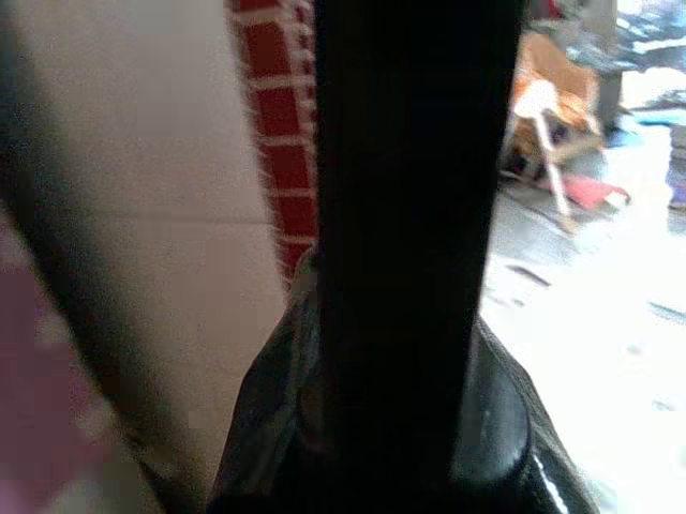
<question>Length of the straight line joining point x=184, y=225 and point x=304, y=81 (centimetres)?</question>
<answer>Approximately 25.7 centimetres</answer>
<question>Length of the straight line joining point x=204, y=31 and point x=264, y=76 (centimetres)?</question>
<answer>Approximately 7.6 centimetres</answer>
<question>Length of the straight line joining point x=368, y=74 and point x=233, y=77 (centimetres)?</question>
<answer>Approximately 40.9 centimetres</answer>
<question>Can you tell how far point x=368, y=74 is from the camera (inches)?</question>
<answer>Approximately 2.0 inches</answer>
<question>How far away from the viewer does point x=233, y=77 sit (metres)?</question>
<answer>Approximately 0.415 metres</answer>
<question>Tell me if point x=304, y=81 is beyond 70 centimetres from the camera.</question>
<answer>No</answer>
